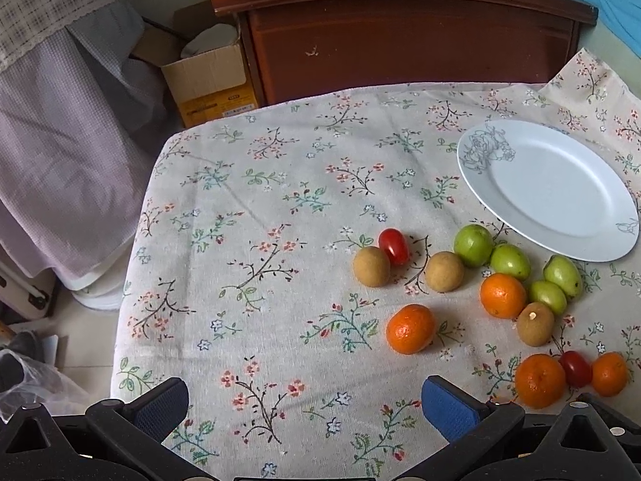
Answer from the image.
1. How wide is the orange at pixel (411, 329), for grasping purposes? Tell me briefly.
My estimate is 3.2 centimeters.
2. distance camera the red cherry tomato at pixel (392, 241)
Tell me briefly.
The depth is 25.7 centimeters.
